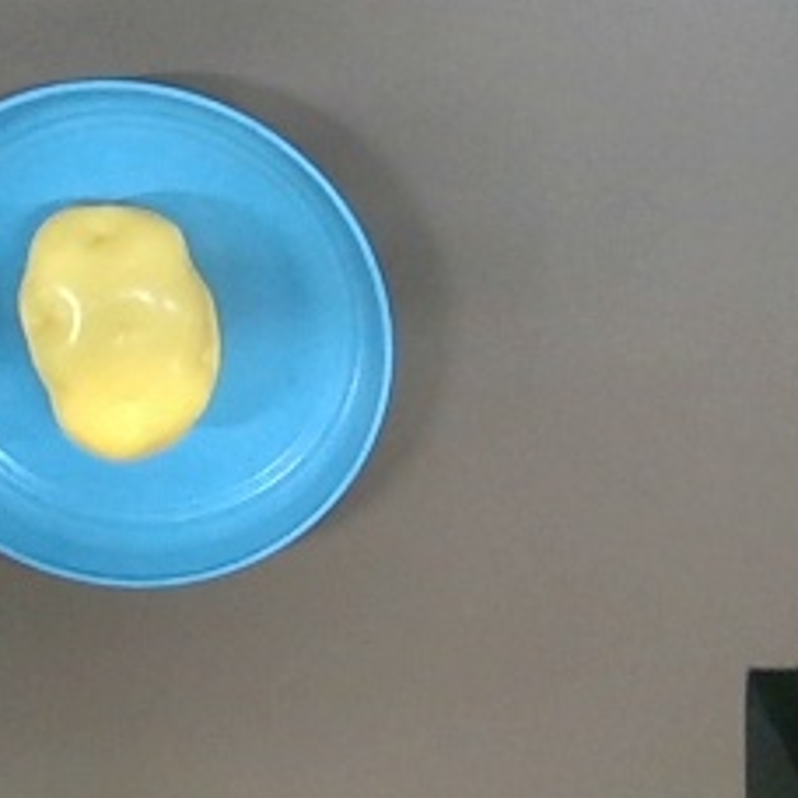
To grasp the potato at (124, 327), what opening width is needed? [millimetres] 65mm.
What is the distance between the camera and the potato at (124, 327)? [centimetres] 46.4cm.
